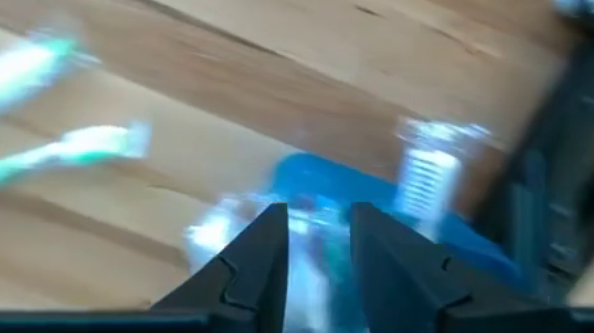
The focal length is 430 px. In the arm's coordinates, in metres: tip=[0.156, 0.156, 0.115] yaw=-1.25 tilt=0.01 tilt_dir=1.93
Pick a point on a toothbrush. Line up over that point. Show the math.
Toothbrush: pixel (24, 70)
Where the gripper would land: (307, 93)
Gap right in the picture ≈ -0.151 m
Gap up in the picture ≈ 0.013 m
Picture right, in the arm's axes = (cos(yaw), sin(yaw)) = (cos(-1.25), sin(-1.25)) = (0.315, -0.949)
Picture up, in the arm's axes = (-sin(yaw), cos(yaw)) = (0.949, 0.315)
Move = gap right × picture right + gap up × picture up = -0.151 × (0.315, -0.949) + 0.013 × (0.949, 0.315) = (-0.035, 0.147) m
Target = tip + move = (0.156, 0.156) + (-0.035, 0.147) = (0.121, 0.303) m
Distance to move = √((-0.035)² + 0.147²) = 0.151 m
Lined up already (within 0.02 m)? 0.151 ≥ 0.02, so no
